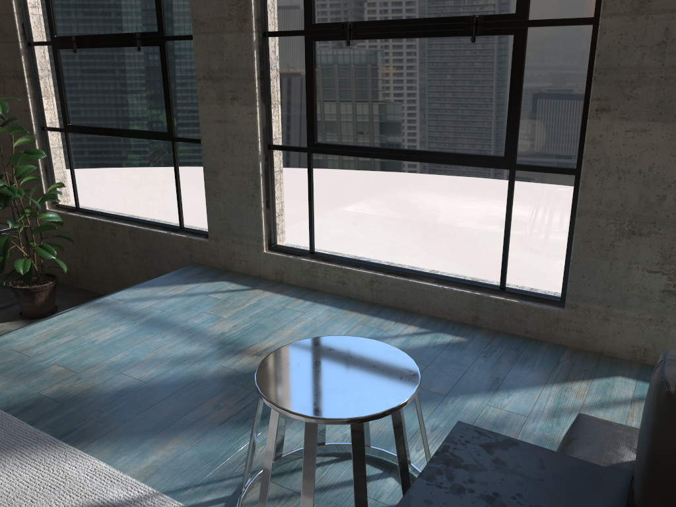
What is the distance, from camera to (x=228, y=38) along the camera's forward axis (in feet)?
10.9

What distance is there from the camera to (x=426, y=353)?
2.70m

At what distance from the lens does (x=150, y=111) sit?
3921mm

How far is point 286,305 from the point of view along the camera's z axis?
325cm

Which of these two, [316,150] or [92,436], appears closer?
[92,436]

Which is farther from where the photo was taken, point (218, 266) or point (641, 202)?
point (218, 266)

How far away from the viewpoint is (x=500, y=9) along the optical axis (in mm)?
2590

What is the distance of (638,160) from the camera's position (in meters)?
2.40

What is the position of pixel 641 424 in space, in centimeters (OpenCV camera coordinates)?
(64, 36, 124)

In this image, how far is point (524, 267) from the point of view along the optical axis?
2844 mm

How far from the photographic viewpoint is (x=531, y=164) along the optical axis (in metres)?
2.70

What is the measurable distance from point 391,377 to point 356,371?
0.32 ft

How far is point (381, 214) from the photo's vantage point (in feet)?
10.5

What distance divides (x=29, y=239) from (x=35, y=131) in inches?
38.3

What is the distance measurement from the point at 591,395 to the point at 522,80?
1.38m

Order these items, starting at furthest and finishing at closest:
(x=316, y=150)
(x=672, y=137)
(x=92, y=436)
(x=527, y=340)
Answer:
1. (x=316, y=150)
2. (x=527, y=340)
3. (x=672, y=137)
4. (x=92, y=436)

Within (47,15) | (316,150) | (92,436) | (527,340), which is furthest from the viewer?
(47,15)

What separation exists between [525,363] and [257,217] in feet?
5.85

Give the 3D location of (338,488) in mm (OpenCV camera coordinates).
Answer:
(1, 740, 1846)

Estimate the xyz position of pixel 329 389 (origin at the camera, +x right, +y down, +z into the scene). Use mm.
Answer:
(-23, 348, 1502)

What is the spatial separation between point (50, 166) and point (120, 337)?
2447mm

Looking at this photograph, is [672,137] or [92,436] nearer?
[92,436]

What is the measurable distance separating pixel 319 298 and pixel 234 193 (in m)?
0.87
